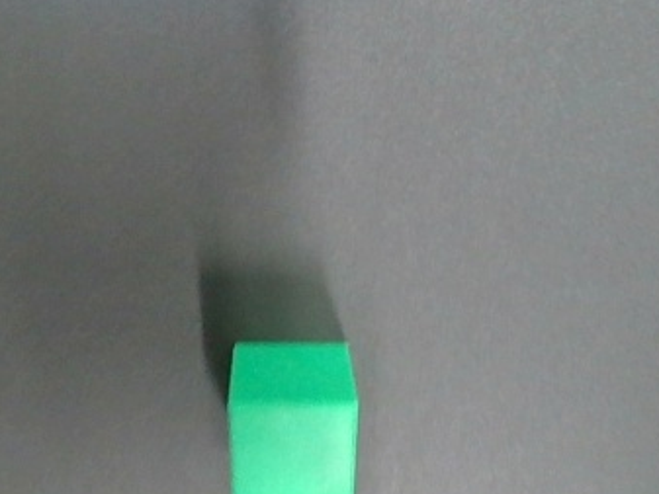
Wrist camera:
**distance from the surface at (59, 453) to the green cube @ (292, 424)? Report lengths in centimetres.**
8.9 centimetres

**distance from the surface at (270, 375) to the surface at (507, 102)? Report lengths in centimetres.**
9.8 centimetres

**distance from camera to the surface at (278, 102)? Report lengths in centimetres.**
20.8 centimetres

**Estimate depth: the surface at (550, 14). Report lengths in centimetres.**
20.7 centimetres

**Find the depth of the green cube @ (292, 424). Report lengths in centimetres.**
20.3 centimetres

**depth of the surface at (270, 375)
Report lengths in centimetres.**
21.4 centimetres

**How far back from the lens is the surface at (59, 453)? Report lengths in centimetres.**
23.9 centimetres

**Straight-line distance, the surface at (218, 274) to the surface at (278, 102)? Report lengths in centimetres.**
5.2 centimetres

